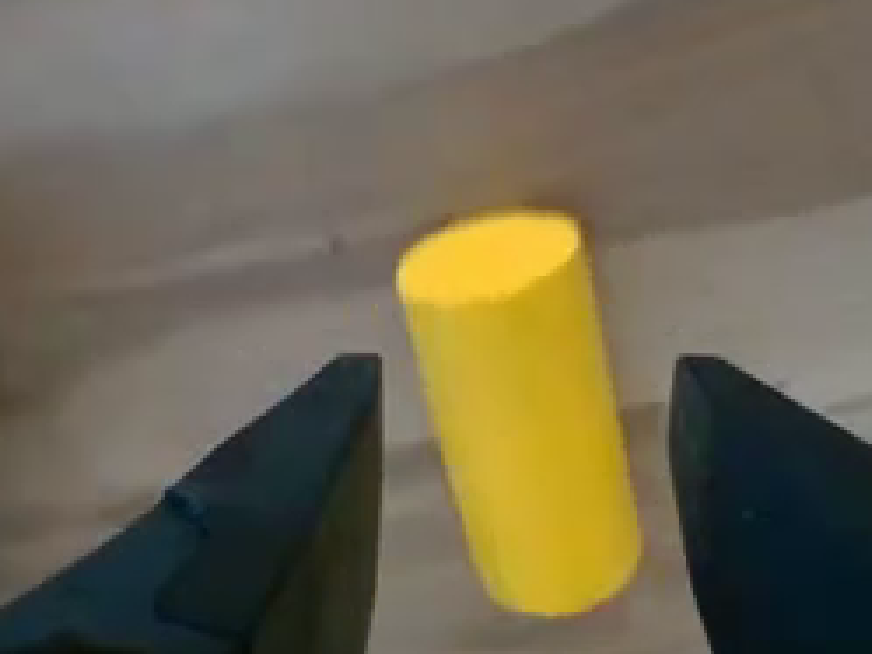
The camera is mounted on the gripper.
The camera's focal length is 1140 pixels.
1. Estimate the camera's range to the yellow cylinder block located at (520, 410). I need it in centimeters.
roughly 17.8 cm
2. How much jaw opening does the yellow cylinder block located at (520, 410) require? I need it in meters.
roughly 0.030 m
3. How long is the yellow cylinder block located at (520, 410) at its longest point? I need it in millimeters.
roughly 68 mm
